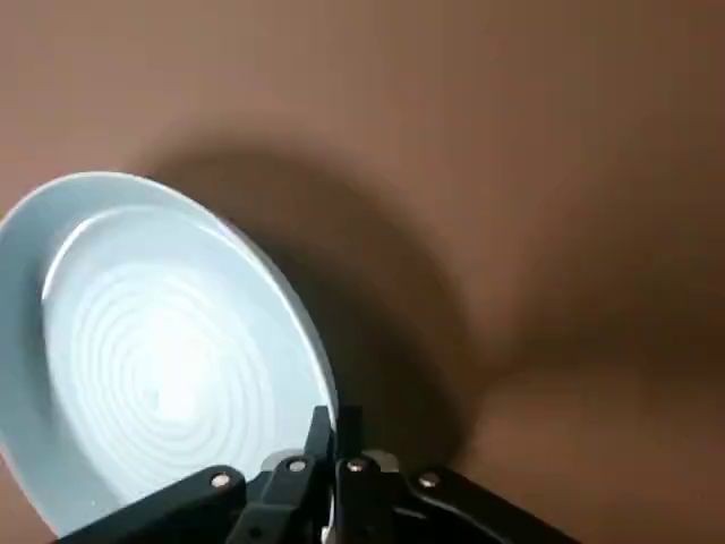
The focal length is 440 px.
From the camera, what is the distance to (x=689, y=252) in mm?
123

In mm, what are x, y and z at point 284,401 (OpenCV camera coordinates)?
(-30, 49, 167)

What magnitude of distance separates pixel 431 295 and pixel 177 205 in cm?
9.6

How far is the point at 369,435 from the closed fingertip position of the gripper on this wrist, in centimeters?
2.7

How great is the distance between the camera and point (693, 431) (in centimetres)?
13.6

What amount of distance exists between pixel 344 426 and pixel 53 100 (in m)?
0.18

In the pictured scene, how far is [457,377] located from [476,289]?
0.113ft

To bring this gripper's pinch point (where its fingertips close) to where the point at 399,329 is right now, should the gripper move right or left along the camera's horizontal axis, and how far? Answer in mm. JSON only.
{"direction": "right", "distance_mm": 21}

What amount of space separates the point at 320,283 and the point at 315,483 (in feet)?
0.25

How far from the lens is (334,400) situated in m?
0.14

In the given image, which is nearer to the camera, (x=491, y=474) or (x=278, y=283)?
(x=278, y=283)

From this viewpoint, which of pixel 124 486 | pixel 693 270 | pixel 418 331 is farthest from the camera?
pixel 124 486

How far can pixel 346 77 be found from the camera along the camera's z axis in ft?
0.46

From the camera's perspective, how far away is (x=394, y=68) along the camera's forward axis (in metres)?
0.14

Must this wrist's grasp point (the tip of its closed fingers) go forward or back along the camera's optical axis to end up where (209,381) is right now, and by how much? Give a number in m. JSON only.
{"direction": "forward", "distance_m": 0.024}

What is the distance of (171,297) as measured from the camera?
0.17 metres

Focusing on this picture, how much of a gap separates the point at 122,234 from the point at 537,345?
16.0 cm

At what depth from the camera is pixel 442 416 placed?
0.540 ft

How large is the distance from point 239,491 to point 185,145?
12.7cm

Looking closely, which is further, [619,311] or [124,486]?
[124,486]

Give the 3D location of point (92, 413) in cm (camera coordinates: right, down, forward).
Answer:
(-12.9, 6.6, 20.6)

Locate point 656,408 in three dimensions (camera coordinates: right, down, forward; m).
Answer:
(0.093, 0.043, 0.138)

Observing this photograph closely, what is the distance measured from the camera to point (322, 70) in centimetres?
14.3

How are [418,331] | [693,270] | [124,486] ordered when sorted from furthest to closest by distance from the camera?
[124,486] > [418,331] > [693,270]

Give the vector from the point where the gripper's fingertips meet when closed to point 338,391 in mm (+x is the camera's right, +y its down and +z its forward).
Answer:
(-2, -7, 20)

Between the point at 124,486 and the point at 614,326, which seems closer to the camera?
the point at 614,326

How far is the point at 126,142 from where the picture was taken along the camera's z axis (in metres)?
0.18
